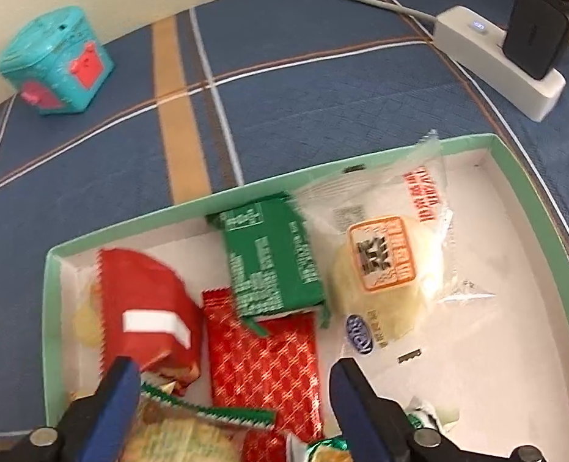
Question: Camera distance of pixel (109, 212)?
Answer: 24.0 cm

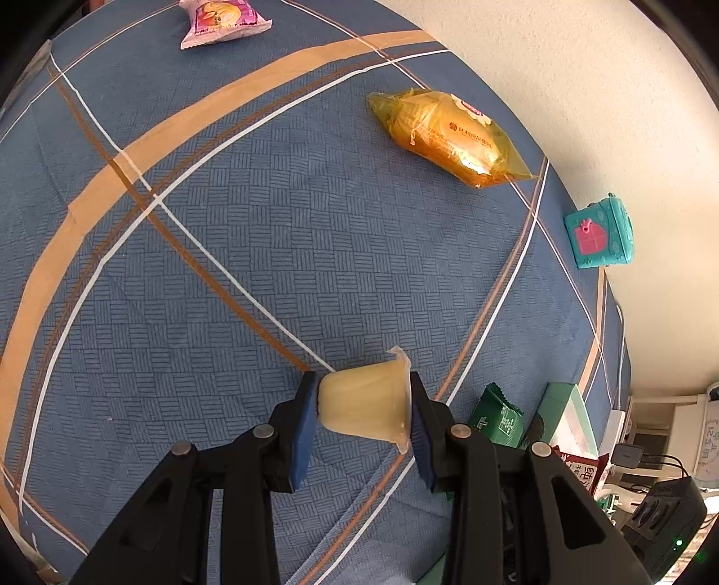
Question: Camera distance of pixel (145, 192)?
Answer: 9.8 cm

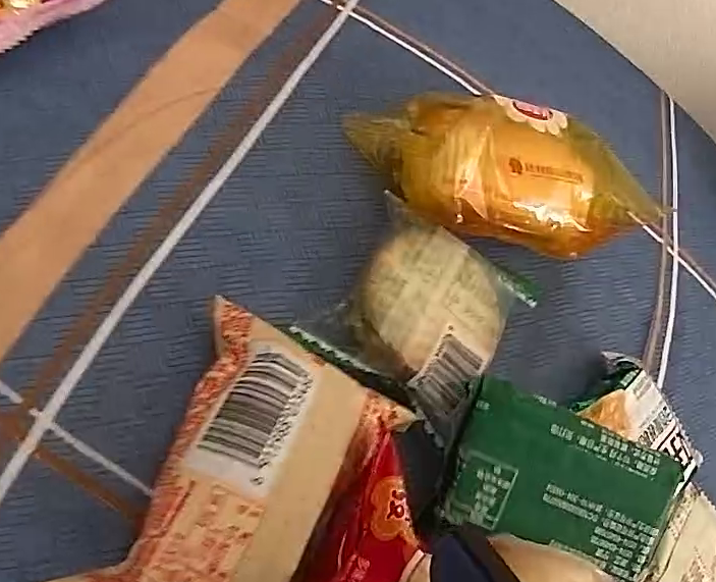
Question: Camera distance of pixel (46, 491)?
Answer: 14.1 cm

